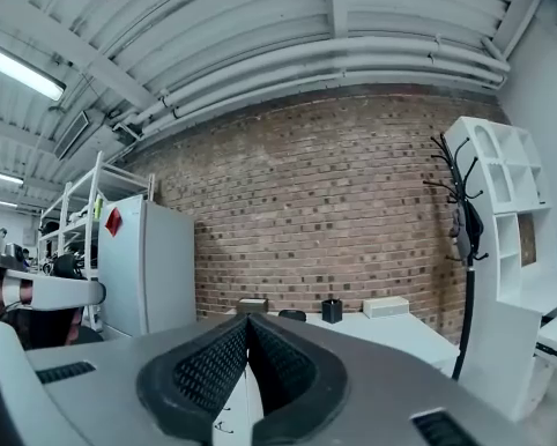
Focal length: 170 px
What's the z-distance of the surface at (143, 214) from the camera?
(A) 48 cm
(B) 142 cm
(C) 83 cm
(C) 83 cm
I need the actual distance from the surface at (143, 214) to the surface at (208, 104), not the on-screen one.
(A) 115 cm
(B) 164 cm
(A) 115 cm
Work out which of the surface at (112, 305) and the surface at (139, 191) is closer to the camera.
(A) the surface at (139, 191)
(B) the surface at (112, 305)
(B) the surface at (112, 305)
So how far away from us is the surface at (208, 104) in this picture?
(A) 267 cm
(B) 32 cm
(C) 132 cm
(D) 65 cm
(C) 132 cm
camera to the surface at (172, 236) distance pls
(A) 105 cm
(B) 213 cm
(A) 105 cm
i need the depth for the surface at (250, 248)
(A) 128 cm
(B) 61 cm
(A) 128 cm
